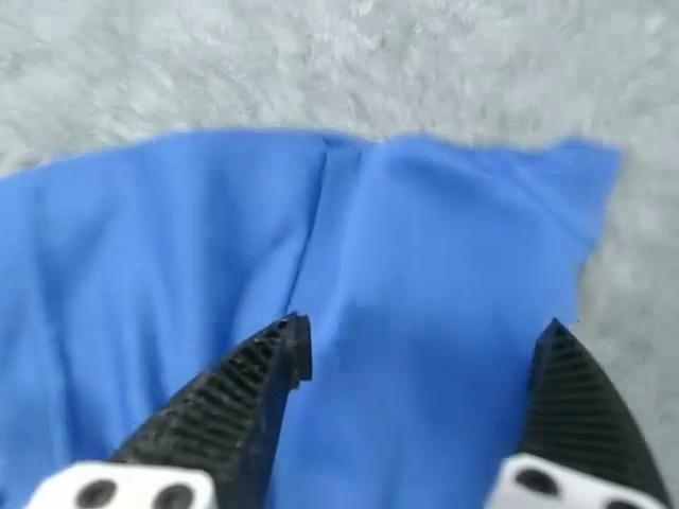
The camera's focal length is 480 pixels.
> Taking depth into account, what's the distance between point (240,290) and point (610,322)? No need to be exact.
12 cm
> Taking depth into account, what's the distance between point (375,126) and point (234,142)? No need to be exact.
5 cm
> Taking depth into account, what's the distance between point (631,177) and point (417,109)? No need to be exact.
7 cm
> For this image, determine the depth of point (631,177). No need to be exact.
15 cm
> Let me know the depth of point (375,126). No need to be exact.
16 cm
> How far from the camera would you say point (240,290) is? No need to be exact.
16 cm
